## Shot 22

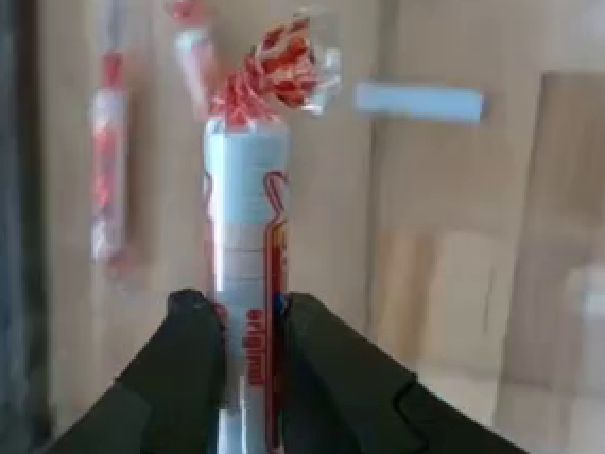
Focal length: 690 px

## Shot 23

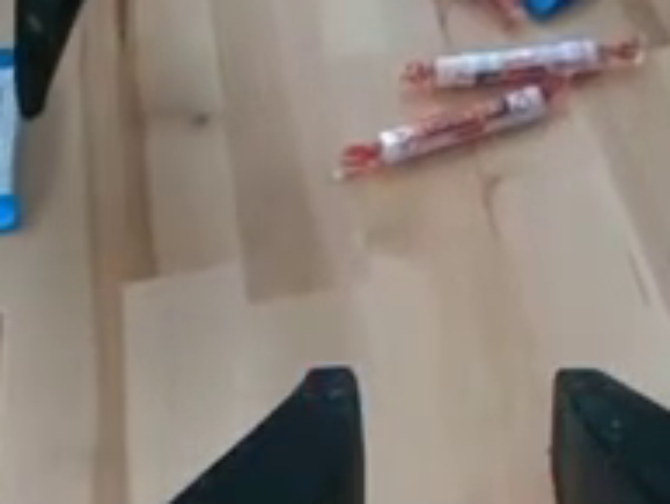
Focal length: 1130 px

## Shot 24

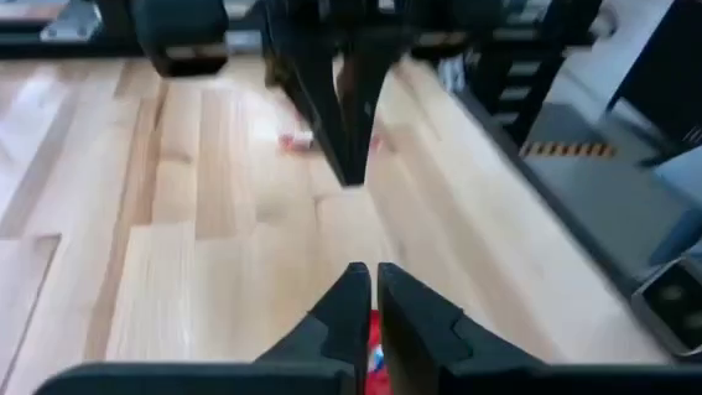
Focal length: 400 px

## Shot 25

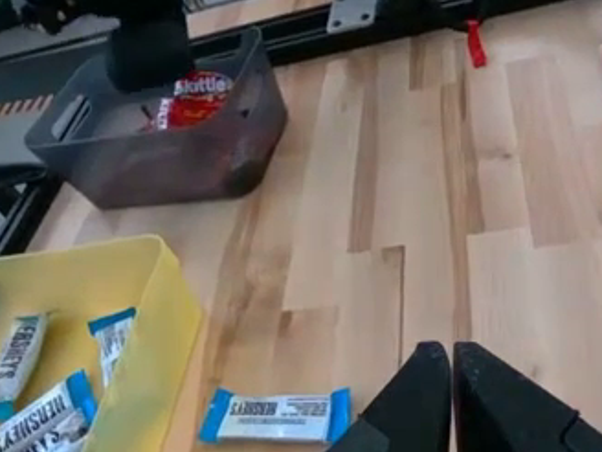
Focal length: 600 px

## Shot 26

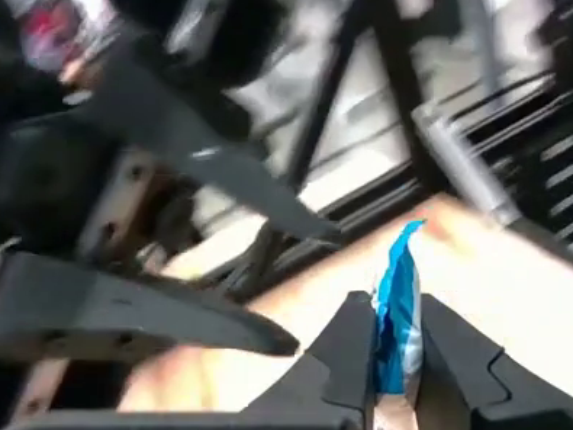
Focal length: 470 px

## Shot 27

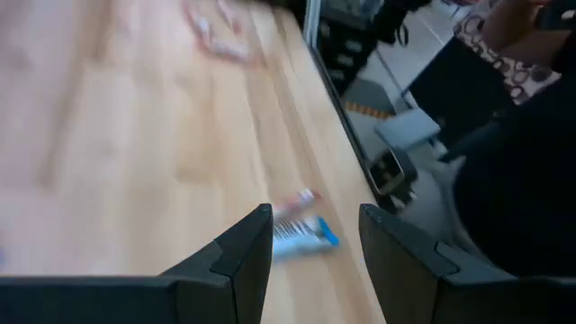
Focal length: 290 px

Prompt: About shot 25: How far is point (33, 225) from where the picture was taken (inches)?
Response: 23.6

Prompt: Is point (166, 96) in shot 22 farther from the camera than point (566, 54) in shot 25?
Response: no

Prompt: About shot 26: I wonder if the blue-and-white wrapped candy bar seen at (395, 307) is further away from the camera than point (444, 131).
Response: no

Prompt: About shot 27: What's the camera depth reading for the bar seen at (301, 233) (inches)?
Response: 10.6

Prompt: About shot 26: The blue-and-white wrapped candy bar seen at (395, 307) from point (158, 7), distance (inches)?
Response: 5.1

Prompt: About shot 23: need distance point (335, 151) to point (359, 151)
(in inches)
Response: 0.5

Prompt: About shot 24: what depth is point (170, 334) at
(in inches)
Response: 8.6

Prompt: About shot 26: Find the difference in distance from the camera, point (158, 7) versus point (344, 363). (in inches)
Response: 3.6

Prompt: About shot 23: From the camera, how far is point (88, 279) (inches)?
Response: 15.9

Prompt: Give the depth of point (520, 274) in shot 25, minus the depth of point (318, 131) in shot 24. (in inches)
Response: 5.6

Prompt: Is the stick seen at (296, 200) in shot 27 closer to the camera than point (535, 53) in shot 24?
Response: yes

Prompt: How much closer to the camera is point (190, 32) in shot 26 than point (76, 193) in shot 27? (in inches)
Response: 2.4

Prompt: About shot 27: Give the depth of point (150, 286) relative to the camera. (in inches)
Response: 1.4

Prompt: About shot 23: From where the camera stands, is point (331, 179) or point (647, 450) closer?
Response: point (647, 450)

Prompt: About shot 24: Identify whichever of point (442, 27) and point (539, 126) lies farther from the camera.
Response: point (539, 126)

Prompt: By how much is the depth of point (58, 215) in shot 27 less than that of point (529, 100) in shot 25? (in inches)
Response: 10.1

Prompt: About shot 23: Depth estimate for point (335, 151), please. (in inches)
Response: 16.7

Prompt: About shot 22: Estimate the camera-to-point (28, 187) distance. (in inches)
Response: 10.8

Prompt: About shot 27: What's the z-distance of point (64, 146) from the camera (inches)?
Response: 9.6

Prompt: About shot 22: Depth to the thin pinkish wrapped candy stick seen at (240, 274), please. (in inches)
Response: 3.9

